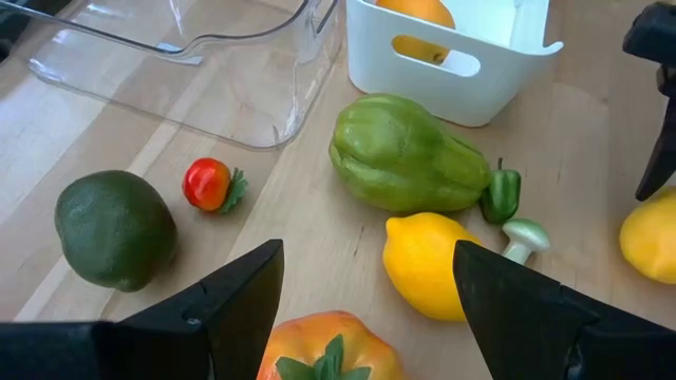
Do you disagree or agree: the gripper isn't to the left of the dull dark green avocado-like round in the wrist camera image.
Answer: agree
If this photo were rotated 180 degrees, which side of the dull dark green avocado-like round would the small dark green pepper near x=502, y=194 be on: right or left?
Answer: left
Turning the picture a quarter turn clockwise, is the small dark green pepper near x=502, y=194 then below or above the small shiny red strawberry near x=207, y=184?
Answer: below
